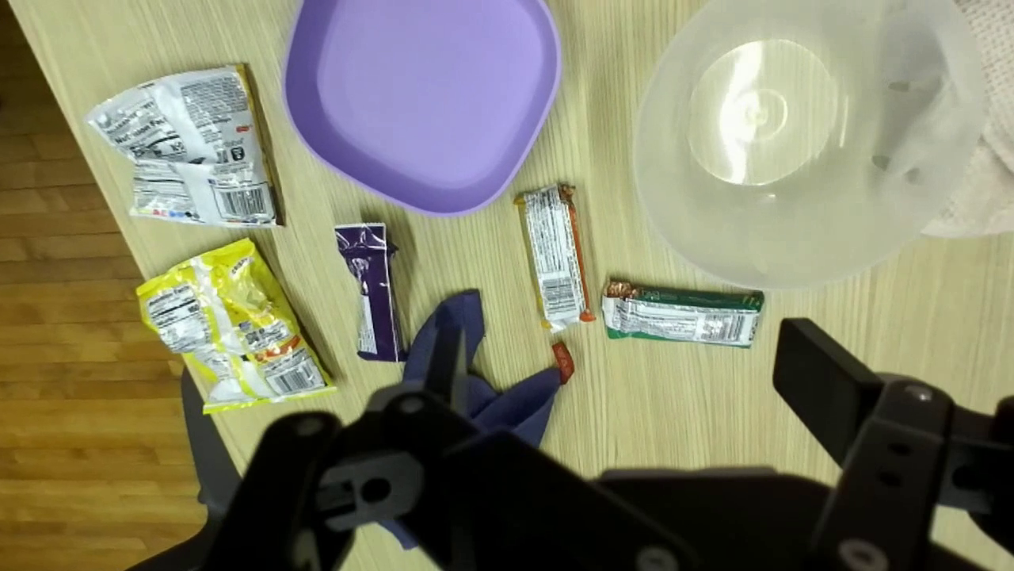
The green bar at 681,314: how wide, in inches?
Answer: 1.7
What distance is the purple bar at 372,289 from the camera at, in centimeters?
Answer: 47.5
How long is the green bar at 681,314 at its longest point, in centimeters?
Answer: 12.7
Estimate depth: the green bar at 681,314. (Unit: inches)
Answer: 18.7
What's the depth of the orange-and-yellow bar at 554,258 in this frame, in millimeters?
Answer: 460
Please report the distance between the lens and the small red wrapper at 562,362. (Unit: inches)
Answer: 20.1
